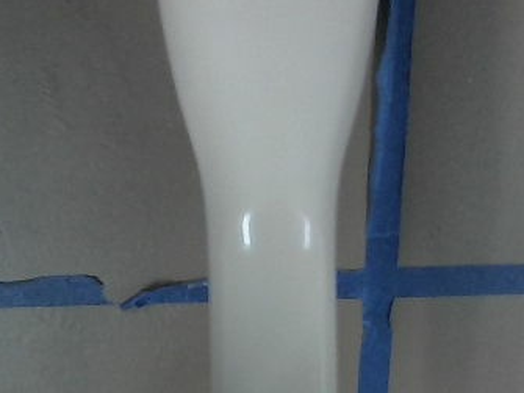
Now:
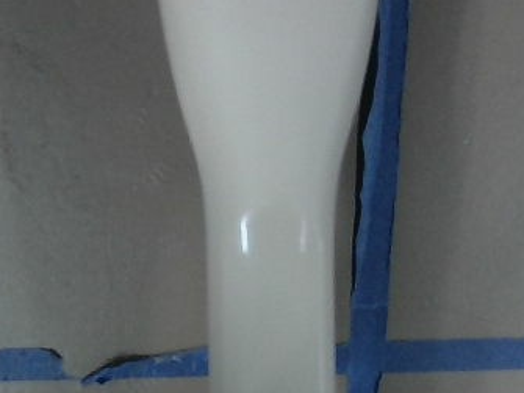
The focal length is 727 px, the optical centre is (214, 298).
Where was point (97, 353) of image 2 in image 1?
[135, 279]
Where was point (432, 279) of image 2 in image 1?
[440, 209]
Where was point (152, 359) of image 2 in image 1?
[185, 285]
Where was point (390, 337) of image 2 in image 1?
[401, 264]
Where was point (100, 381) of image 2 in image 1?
[138, 305]
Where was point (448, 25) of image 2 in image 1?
out of view
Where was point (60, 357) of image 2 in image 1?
[101, 284]
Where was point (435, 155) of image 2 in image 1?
[442, 93]
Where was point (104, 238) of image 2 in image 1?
[142, 172]
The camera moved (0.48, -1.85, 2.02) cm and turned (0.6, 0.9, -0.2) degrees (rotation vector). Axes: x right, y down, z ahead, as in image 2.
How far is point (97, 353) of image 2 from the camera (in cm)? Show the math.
Same point in image 1: (135, 279)
Lens distortion: small
Without the rotation = (135, 279) rotated by (-0.6, -0.9, 0.2) degrees = (123, 286)
Parallax in y = 286 - 353 = -67 px
Pixels from centre = 286 - 298 = -12 px
Depth = (focal length × move down - pixels from centre × move ahead) / parallax = (727 × (-1.85) - (-12) × 2.02) / (-67) = (-1344.95 - (-24.24)) / (-67) = -1320.71 / (-67) = 19.7 cm
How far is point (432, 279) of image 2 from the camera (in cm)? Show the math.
Same point in image 1: (440, 209)
Lens distortion: small
Without the rotation = (440, 209) rotated by (-0.6, -0.9, 0.2) degrees = (428, 218)
Parallax in y = 218 - 279 = -61 px
Pixels from centre = 218 - 298 = -80 px
Depth = (focal length × move down - pixels from centre × move ahead) / parallax = (727 × (-1.85) - (-80) × 2.02) / (-61) = (-1344.95 - (-161.6)) / (-61) = -1183.35 / (-61) = 19.4 cm
